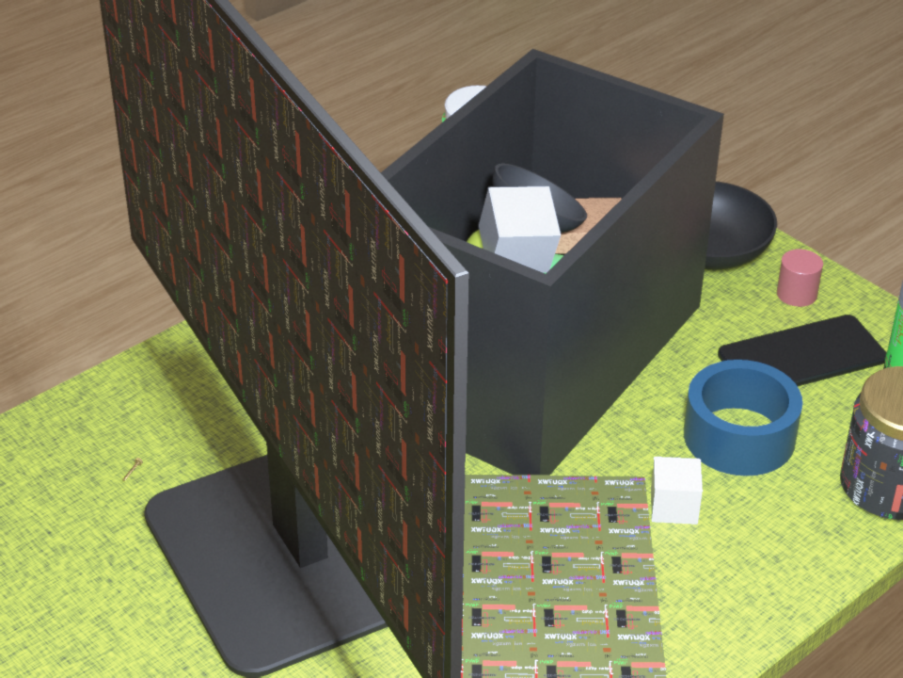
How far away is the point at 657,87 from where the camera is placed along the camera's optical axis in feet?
11.059

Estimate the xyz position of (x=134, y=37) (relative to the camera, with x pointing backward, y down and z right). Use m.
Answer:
(-1.366, -0.232, -0.245)

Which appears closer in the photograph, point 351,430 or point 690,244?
point 351,430

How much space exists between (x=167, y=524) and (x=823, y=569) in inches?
21.40

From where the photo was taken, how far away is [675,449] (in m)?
1.566

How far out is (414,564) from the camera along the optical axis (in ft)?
3.748

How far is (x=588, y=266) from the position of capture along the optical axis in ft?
4.722

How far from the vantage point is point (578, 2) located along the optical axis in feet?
11.870

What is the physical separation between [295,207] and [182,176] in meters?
0.252

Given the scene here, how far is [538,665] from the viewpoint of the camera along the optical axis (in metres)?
1.358

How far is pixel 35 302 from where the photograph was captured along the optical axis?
2.854 metres

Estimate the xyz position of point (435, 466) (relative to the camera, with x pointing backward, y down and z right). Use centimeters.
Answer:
(-105.2, 7.6, -1.0)

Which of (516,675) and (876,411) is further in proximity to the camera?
(876,411)

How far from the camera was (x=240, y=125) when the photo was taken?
3.911ft

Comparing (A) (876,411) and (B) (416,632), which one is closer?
(B) (416,632)

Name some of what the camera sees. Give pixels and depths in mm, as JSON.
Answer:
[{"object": "cylinder", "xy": [800, 278], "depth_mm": 1699}, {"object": "block", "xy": [520, 225], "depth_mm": 1473}]

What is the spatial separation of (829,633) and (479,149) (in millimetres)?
531

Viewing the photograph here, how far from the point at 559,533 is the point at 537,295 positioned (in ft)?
0.677
